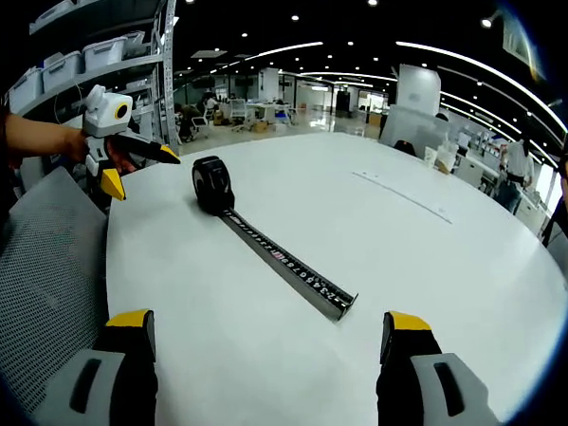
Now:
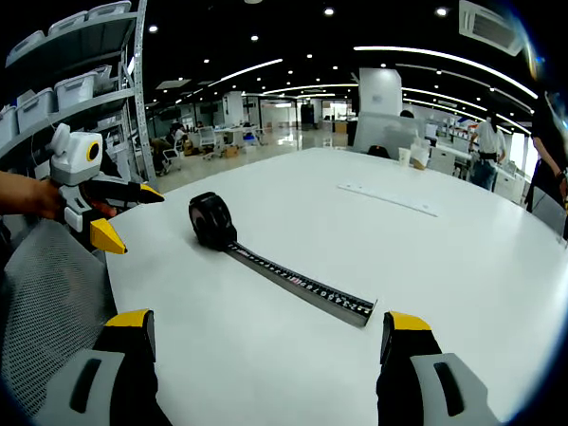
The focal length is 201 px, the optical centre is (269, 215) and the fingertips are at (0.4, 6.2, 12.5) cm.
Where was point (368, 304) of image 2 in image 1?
[347, 297]
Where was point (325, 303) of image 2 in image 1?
[302, 285]
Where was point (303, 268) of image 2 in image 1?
[292, 246]
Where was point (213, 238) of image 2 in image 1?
[210, 201]
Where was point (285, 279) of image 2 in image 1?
[269, 252]
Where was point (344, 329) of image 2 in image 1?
[316, 318]
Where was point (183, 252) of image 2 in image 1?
[179, 210]
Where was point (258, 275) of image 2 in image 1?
[244, 244]
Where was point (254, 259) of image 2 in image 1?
[244, 227]
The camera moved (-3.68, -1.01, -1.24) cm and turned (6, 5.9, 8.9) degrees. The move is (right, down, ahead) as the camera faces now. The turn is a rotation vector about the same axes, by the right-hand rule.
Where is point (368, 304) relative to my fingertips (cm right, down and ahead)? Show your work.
Match in image 1: (347, 297)
Lens distortion: too large to triangulate
Estimated depth: about 18.8 cm
Right of the camera: about 10.9 cm
Down from the camera: about 9.9 cm
Offset = (right, down, depth) - fingertips = (10.9, 9.9, 18.8) - (0.4, 6.2, 12.5) = (10.5, 3.7, 6.3) cm
Between the fingers? no
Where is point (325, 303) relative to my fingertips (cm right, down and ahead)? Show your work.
Match in image 1: (302, 285)
Lens distortion: too large to triangulate
Estimated depth: about 20.9 cm
Right of the camera: about 6.5 cm
Down from the camera: about 10.0 cm
Offset = (right, down, depth) - fingertips = (6.5, 10.0, 20.9) - (0.4, 6.2, 12.5) = (6.1, 3.8, 8.4) cm
Between the fingers? no
